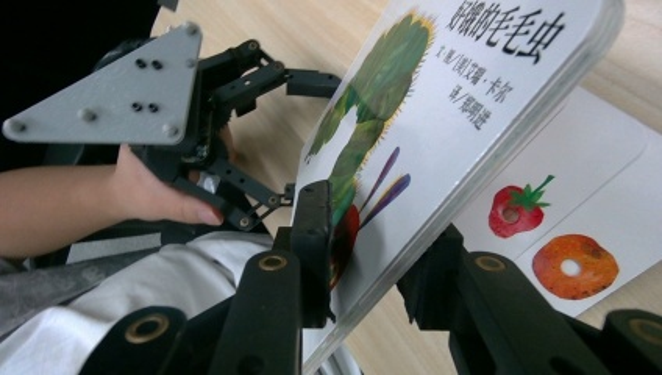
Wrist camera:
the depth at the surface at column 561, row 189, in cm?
17.0
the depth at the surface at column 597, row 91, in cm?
16.3
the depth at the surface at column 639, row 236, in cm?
15.2
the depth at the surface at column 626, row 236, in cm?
15.5
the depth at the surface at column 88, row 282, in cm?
33.9
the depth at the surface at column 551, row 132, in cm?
17.3
